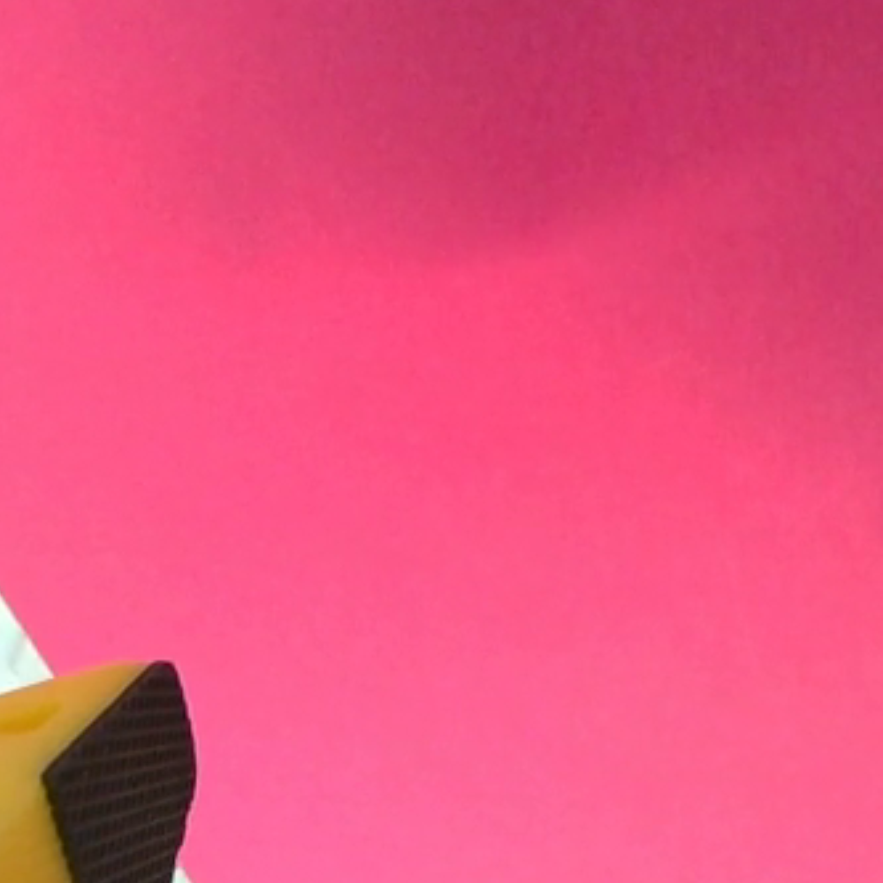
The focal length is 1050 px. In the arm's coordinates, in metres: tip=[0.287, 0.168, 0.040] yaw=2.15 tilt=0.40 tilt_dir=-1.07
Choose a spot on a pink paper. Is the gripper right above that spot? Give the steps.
Pink paper: pixel (531, 224)
Going straight down, the gripper lands at: (656, 518)
Gap right in the image ~ -0.015 m
Gap up in the image ~ 0.034 m
Image right, in the arm's axes = (cos(yaw), sin(yaw)) = (cos(2.15), sin(2.15)) = (-0.547, 0.837)
Image up, in the arm's axes = (-sin(yaw), cos(yaw)) = (-0.837, -0.547)
Move = gap right * image right + gap up * image up = -0.015 * (-0.547, 0.837) + 0.034 * (-0.837, -0.547) = (-0.020, -0.031) m
Goal = tip + move = (0.287, 0.168) + (-0.020, -0.031) = (0.267, 0.137) m
Length of the move = sqrt((-0.020)**2 + (-0.031)**2) = 0.037 m
Lined up (within 0.02 m)? 0.037 >= 0.02, so no
